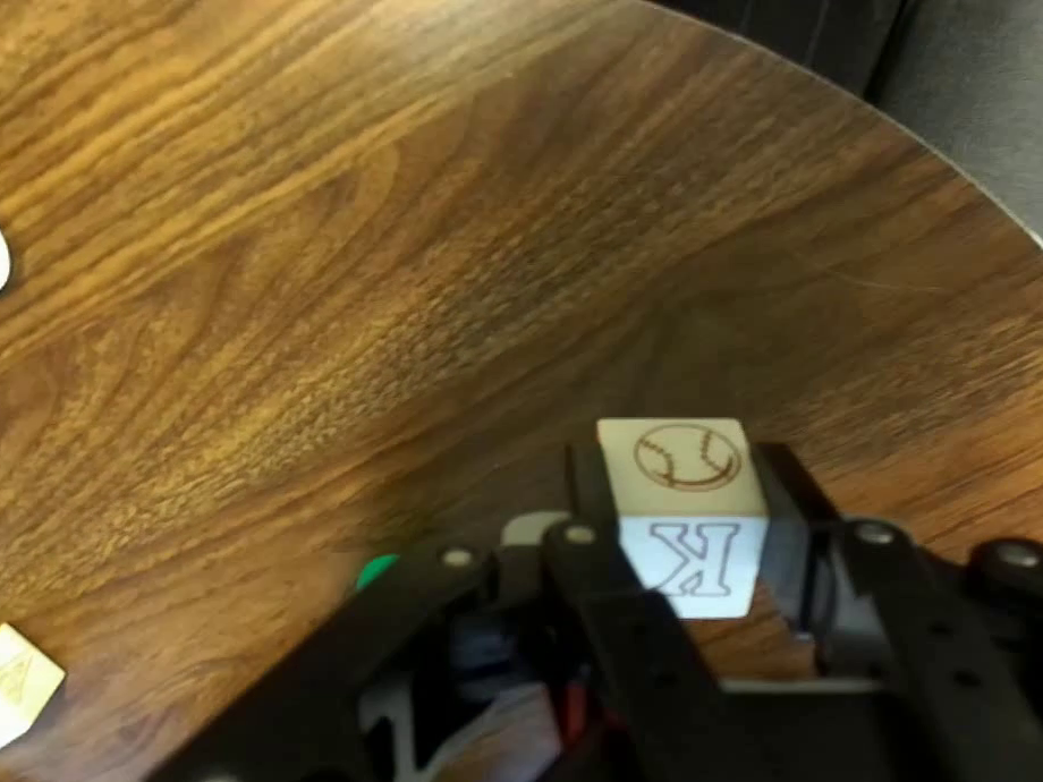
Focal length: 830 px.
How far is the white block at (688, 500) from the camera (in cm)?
16.5
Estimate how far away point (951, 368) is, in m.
0.29
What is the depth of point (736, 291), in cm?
27.1
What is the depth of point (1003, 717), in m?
0.08
